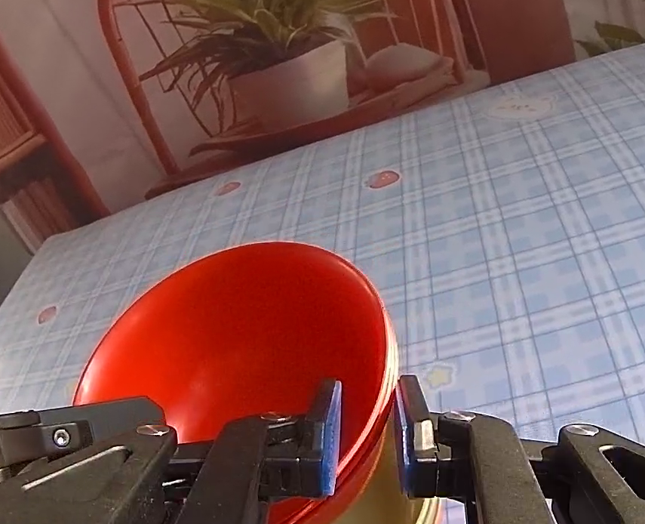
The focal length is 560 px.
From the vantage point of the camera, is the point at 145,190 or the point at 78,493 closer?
the point at 78,493

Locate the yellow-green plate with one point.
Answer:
(400, 509)

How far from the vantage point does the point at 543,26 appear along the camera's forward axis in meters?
0.59

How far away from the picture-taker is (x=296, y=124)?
2.230 feet

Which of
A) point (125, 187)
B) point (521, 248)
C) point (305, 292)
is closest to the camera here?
point (305, 292)

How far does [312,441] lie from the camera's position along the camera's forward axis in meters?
0.10

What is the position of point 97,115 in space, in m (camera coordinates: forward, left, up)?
(0.690, 0.300, 0.191)

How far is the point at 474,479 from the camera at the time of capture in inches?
2.96

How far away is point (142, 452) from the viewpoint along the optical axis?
0.08 m

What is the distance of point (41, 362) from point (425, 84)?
518 millimetres

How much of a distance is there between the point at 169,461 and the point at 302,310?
11.2 centimetres

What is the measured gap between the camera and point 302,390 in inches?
7.94

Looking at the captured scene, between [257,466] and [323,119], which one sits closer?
[257,466]

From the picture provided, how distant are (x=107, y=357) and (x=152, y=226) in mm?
415

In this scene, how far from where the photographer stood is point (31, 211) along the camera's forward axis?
0.79 metres

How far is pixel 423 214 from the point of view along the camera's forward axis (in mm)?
400

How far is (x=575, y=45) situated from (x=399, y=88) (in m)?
0.23

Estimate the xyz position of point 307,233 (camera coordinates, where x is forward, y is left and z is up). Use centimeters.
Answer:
(44.5, 1.2, 2.2)
